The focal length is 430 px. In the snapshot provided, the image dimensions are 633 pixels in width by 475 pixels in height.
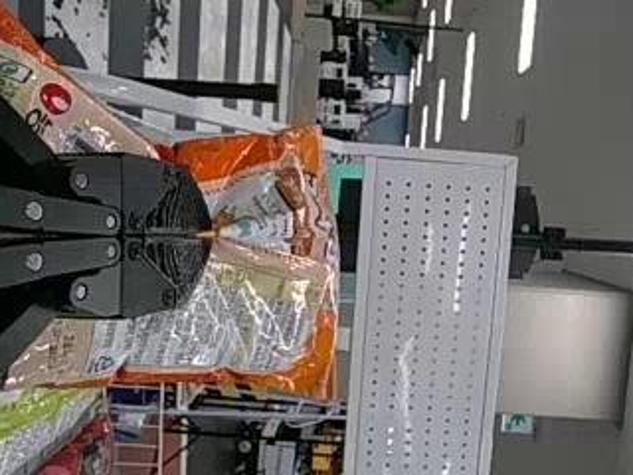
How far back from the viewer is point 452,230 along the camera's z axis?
1.767ft

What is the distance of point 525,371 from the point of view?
222.5cm

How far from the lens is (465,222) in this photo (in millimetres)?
537

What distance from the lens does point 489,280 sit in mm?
540

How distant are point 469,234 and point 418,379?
0.660ft

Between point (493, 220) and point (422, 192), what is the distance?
0.099 metres

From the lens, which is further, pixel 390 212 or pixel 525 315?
pixel 525 315

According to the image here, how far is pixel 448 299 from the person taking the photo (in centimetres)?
54.5

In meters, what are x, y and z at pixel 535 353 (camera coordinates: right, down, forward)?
(1.186, 0.629, 2.221)

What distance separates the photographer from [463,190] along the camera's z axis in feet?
1.746

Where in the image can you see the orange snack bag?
(260, 321)

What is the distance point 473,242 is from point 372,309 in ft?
0.515

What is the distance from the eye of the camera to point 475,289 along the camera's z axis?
1.779ft

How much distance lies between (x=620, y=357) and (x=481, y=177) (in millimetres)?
2278

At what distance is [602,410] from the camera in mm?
2195

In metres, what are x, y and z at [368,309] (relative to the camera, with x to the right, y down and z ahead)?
(0.069, 0.094, 0.553)
